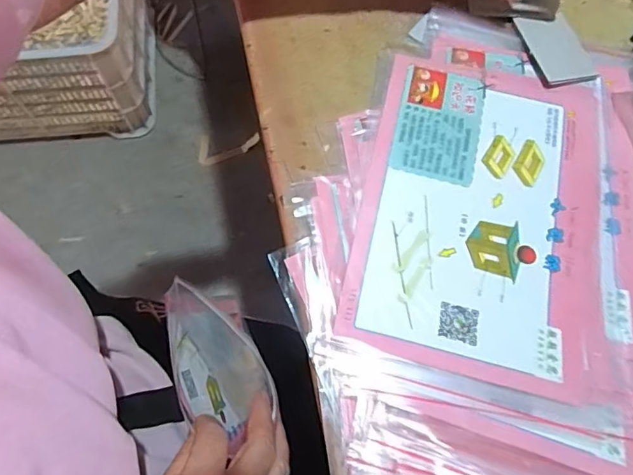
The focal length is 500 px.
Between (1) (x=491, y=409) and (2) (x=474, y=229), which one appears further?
(2) (x=474, y=229)

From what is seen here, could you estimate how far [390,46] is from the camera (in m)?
0.378

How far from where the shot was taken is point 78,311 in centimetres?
33.4

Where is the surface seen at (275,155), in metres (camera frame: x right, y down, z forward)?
(-0.029, -0.057, 0.345)

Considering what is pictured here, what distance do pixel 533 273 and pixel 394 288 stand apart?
0.087 metres

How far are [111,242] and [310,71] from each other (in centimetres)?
86.2

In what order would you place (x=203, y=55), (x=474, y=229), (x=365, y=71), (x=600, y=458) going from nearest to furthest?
(x=600, y=458) → (x=474, y=229) → (x=365, y=71) → (x=203, y=55)

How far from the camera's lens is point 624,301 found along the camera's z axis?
0.328 meters

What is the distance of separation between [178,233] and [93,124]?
12.73 inches

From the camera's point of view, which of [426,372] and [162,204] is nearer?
[426,372]

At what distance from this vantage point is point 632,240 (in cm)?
34.3

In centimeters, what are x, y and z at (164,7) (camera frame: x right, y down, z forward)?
(-40.2, -60.6, 127.7)

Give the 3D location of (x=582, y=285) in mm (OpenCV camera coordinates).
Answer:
(162, 29, 327)

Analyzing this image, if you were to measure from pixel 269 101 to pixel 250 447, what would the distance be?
234mm

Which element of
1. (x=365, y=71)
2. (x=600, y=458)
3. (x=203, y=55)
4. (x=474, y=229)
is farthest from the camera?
(x=203, y=55)

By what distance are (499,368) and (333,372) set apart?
0.095m

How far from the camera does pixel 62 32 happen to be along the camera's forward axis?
3.958 feet

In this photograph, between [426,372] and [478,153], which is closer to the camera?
[426,372]

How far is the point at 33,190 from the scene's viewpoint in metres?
1.089

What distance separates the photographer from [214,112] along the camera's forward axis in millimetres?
1191

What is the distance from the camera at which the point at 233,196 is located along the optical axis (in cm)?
114.7

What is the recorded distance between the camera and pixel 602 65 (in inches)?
15.24

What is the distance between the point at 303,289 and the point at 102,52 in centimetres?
76.7
